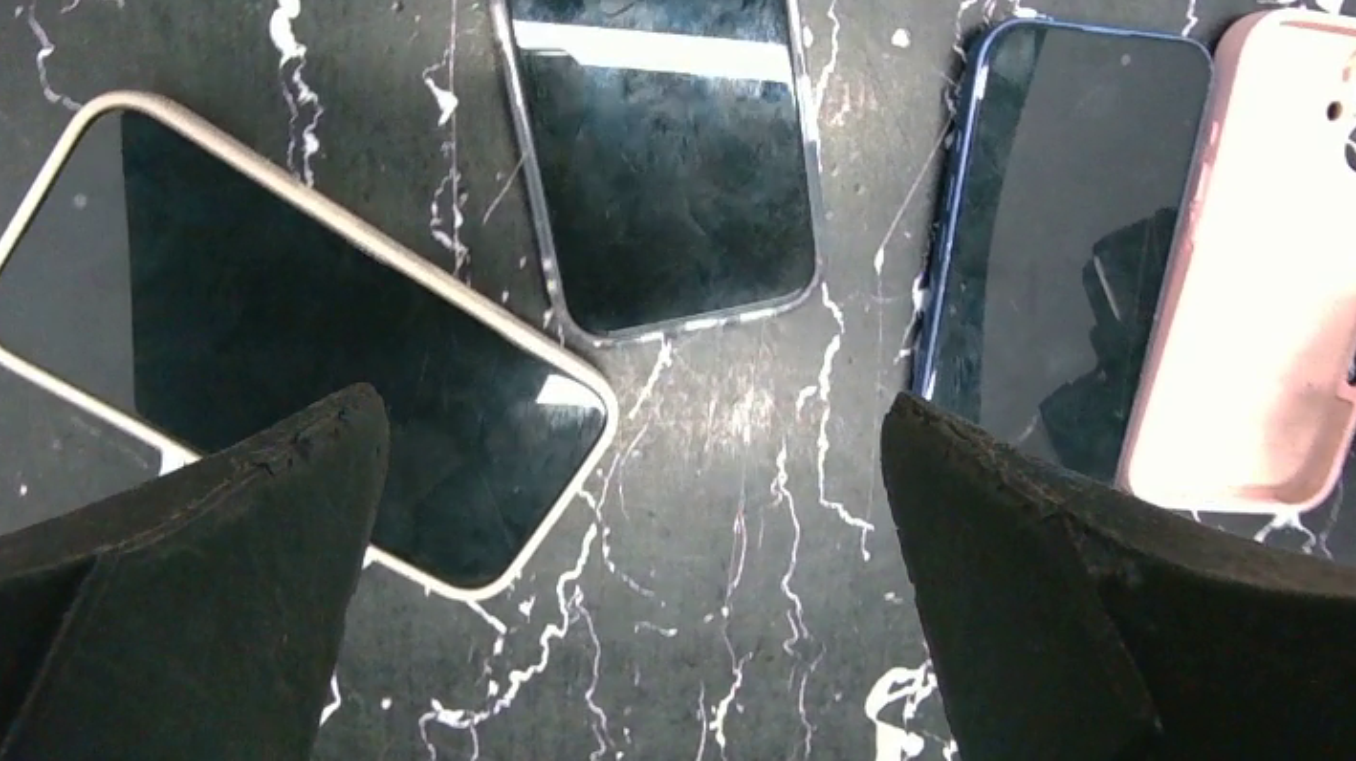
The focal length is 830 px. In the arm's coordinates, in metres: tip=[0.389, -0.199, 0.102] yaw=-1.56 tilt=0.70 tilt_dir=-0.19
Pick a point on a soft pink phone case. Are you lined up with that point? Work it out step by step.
Soft pink phone case: pixel (1299, 230)
Spot straight below the gripper: (590, 324)
Gap right in the image ≈ 0.219 m
Gap up in the image ≈ 0.023 m
Image right, in the arm's axes = (cos(yaw), sin(yaw)) = (cos(-1.56), sin(-1.56)) = (0.011, -1.000)
Image up, in the arm's axes = (-sin(yaw), cos(yaw)) = (1.000, 0.011)
Move = gap right × image right + gap up × image up = 0.219 × (0.011, -1.000) + 0.023 × (1.000, 0.011) = (0.025, -0.219) m
Goal = tip + move = (0.389, -0.199) + (0.025, -0.219) = (0.414, -0.418) m
Distance to move = √(0.025² + (-0.219)²) = 0.220 m
Lined up (within 0.02 m)? 0.220 ≥ 0.02, so no
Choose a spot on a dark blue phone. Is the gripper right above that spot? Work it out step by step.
Dark blue phone: pixel (1079, 96)
Spot straight below the gripper: (590, 324)
Gap right in the image ≈ 0.137 m
Gap up in the image ≈ 0.062 m
Image right, in the arm's axes = (cos(yaw), sin(yaw)) = (cos(-1.56), sin(-1.56)) = (0.011, -1.000)
Image up, in the arm's axes = (-sin(yaw), cos(yaw)) = (1.000, 0.011)
Move = gap right × image right + gap up × image up = 0.137 × (0.011, -1.000) + 0.062 × (1.000, 0.011) = (0.064, -0.136) m
Goal = tip + move = (0.389, -0.199) + (0.064, -0.136) = (0.453, -0.335) m
Distance to move = √(0.064² + (-0.136)²) = 0.150 m
Lined up (within 0.02 m)? 0.150 ≥ 0.02, so no
